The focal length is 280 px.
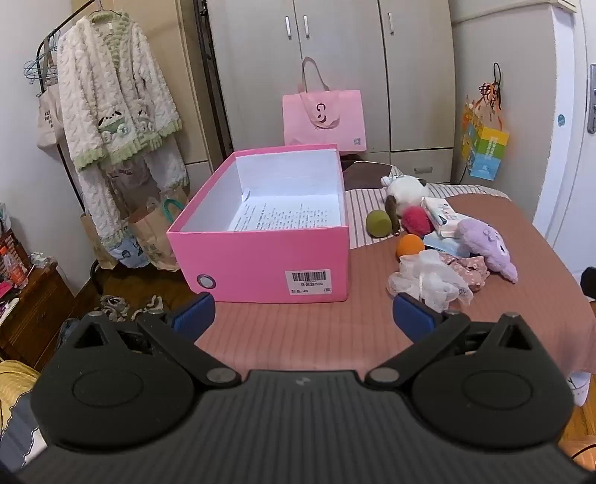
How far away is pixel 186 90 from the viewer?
3.620 feet

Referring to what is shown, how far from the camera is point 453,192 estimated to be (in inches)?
20.71

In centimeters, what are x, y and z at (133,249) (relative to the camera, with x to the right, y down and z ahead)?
(-82.1, 9.6, 118.6)

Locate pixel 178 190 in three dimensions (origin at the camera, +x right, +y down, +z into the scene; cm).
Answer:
(-59.3, -18.8, 124.6)

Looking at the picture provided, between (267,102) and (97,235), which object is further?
(97,235)

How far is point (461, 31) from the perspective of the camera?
2.760 feet

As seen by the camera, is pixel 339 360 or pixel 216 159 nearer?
pixel 339 360

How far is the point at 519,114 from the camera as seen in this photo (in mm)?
630

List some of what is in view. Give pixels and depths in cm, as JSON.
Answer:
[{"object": "purple plush", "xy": [484, 242], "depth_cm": 30.4}, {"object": "white plush", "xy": [404, 188], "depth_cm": 43.4}, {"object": "red pompom", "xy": [417, 220], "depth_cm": 40.3}, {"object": "pink tote bag", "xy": [323, 117], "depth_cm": 100.6}, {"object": "fluffy robe", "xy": [112, 112], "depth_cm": 77.8}, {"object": "orange ball", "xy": [410, 246], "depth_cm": 35.4}]

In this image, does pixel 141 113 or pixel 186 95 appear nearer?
pixel 141 113

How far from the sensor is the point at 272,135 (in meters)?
1.143

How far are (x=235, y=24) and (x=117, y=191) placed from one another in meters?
1.114

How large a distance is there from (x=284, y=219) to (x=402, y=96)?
3.000 feet

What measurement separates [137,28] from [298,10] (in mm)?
697

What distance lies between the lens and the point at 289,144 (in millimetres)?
1027

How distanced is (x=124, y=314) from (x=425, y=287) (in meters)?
1.365

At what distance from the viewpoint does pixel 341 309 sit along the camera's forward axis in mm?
319

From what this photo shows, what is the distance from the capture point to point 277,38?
91.8 cm
